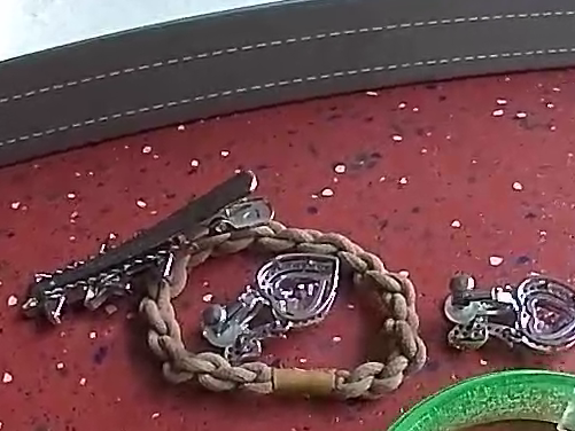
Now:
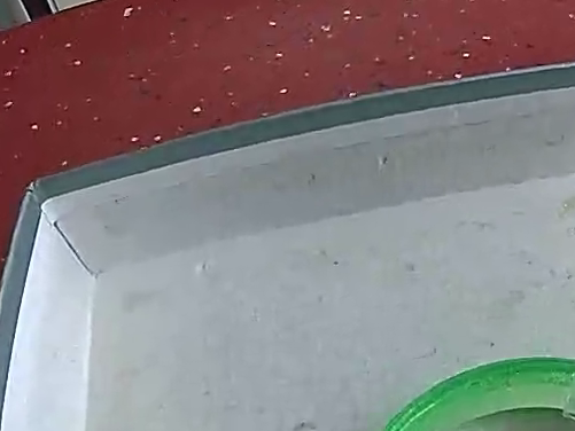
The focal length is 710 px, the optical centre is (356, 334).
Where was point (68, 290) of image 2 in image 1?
out of view
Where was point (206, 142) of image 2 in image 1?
out of view
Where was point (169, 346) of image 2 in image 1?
out of view
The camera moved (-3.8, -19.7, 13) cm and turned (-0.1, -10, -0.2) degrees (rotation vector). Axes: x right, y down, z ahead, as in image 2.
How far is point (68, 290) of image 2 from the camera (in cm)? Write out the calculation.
In image 1: out of view, so can't triangulate
Depth ≈ 16.4 cm
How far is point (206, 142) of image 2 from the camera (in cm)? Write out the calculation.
In image 1: out of view, so can't triangulate
Depth ≈ 15.5 cm
